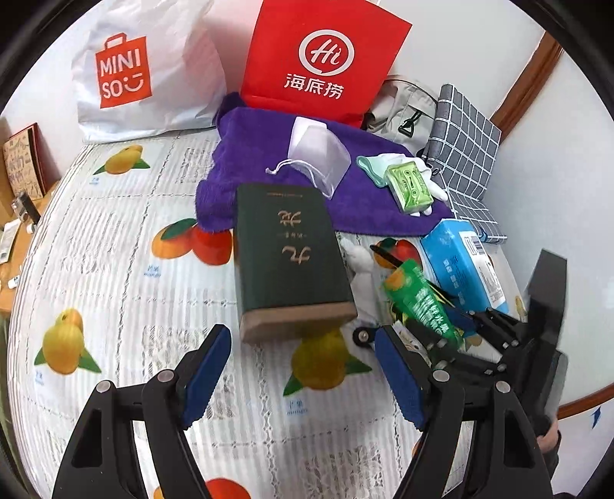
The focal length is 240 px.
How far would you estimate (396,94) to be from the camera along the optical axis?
335 millimetres

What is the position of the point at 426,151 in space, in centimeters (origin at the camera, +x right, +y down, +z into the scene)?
(24.4, -23.0, 38.2)

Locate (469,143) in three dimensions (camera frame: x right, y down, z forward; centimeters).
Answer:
(35.0, -26.1, 35.6)

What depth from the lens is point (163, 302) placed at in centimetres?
17.6

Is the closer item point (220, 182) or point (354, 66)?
point (220, 182)

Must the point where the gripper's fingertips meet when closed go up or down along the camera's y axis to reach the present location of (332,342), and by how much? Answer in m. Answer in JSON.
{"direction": "down", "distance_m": 0.034}

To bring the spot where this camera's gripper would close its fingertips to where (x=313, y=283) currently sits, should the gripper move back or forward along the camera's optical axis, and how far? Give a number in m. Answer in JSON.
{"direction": "forward", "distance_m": 0.026}

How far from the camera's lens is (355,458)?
155mm

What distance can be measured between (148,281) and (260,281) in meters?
0.12

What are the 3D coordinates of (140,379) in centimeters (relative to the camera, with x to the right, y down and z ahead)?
(-12.9, 8.9, 13.8)

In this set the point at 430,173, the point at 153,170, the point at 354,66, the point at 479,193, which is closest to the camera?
the point at 153,170

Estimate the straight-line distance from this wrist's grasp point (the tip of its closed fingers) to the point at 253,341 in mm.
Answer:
61

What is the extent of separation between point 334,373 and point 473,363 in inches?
4.78

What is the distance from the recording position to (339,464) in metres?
0.15

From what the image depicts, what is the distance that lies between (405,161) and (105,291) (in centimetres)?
44.2

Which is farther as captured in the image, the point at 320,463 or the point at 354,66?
the point at 354,66

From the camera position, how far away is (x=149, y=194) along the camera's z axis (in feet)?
0.72

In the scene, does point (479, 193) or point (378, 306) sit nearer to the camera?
point (378, 306)

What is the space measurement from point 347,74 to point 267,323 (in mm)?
380

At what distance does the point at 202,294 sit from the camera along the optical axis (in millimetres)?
191

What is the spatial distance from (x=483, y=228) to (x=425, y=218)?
8.78 inches

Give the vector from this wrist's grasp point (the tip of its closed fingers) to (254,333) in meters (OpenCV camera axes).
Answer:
(-0.033, 0.010, 0.021)

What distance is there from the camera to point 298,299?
5.84 inches

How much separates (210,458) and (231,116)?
394 mm

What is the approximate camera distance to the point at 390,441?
0.556 feet

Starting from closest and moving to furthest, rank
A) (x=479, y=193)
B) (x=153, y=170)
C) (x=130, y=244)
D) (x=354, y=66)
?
(x=130, y=244)
(x=153, y=170)
(x=354, y=66)
(x=479, y=193)

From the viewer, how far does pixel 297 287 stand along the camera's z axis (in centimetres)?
15.2
